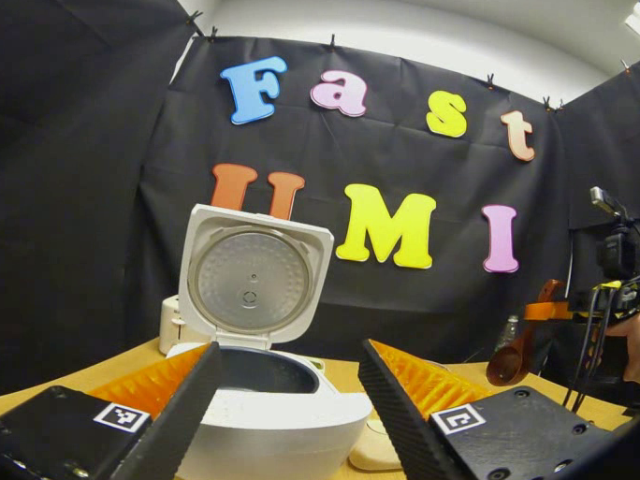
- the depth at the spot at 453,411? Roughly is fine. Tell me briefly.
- That's 7 centimeters.
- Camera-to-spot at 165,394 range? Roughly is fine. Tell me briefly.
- That's 9 centimeters.
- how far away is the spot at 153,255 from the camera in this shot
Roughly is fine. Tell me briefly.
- Roughly 87 centimeters.
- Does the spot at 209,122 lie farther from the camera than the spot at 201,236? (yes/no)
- yes
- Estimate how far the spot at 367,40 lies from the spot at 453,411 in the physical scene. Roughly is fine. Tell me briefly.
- approx 165 centimeters
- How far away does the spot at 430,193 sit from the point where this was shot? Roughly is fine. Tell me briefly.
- Approximately 97 centimeters.
